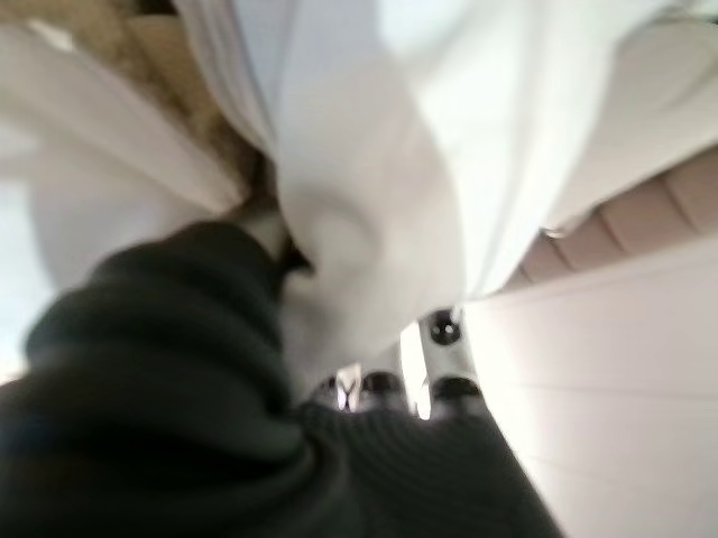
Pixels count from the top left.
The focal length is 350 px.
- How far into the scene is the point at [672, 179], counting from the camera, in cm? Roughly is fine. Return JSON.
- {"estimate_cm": 90}
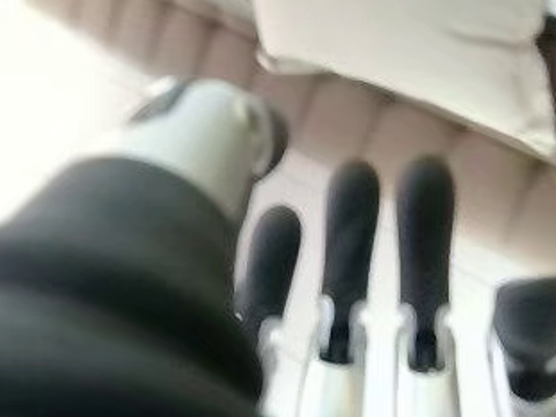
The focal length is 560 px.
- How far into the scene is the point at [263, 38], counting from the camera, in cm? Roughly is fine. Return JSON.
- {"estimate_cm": 133}
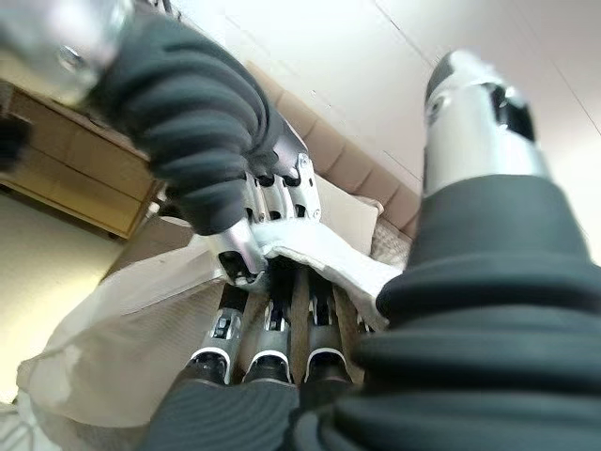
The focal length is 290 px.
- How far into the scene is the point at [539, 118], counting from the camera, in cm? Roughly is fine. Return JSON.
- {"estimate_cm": 163}
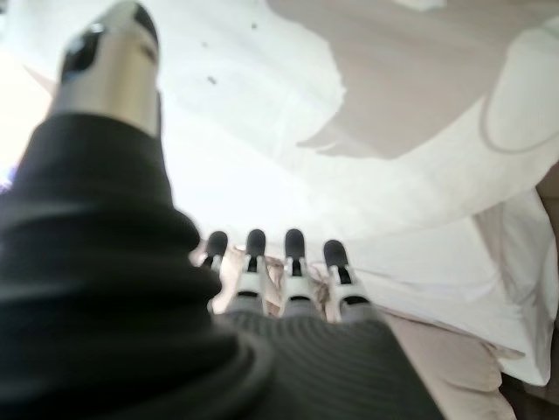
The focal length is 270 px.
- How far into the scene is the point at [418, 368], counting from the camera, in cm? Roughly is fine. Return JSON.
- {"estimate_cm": 85}
